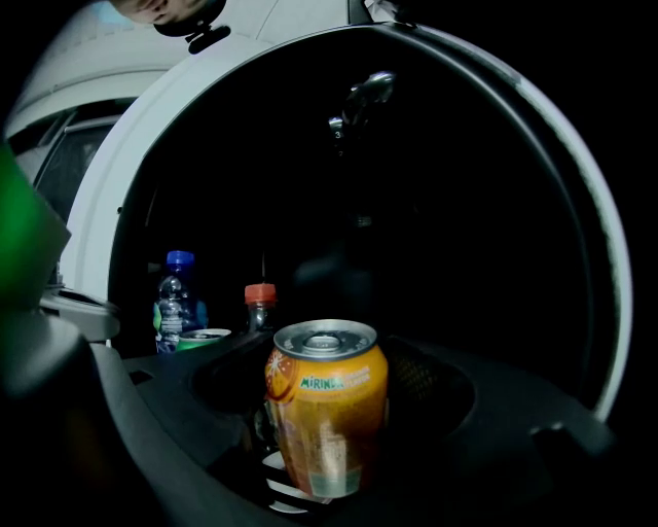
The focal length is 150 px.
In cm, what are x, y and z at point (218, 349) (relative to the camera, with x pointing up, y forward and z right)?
(-3.8, 5.3, -4.7)

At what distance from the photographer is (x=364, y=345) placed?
2.59 inches

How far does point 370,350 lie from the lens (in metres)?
0.066

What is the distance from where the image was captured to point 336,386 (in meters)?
0.052

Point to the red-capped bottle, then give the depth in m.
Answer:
(259, 306), 0.129 m

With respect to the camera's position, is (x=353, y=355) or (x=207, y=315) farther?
(x=207, y=315)

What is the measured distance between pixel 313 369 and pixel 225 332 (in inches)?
5.17

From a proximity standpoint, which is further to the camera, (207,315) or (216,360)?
(207,315)

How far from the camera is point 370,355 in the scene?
6.4 centimetres

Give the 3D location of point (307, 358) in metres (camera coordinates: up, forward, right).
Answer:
(-0.039, 0.057, -0.008)

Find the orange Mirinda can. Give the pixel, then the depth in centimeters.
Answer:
(327,396), 5.0 centimeters

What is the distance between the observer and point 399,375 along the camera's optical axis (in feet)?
0.216

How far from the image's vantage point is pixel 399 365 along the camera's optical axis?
66 millimetres

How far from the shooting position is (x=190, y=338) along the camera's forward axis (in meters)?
0.105

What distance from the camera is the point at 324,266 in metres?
0.340

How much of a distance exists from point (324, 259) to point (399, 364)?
0.931 feet

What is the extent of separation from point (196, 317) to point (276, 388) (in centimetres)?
18.1

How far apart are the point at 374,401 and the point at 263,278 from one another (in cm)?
37.4

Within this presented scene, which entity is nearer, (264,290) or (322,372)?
(322,372)
